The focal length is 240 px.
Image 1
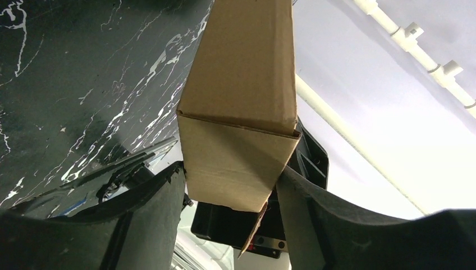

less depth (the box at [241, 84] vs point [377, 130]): box at [241, 84]
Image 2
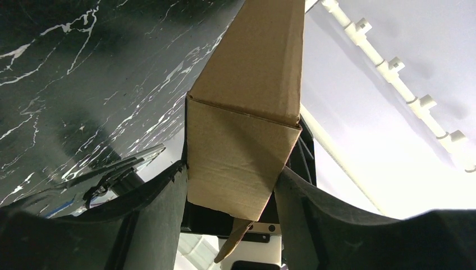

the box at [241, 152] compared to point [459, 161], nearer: box at [241, 152]
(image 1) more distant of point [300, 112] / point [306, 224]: point [300, 112]
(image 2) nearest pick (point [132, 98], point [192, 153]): point [192, 153]
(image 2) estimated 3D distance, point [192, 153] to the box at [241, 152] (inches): 1.0
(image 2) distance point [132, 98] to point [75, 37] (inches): 4.6
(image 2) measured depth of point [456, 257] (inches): 1.2
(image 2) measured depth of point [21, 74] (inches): 4.0
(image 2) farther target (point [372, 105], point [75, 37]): point [372, 105]
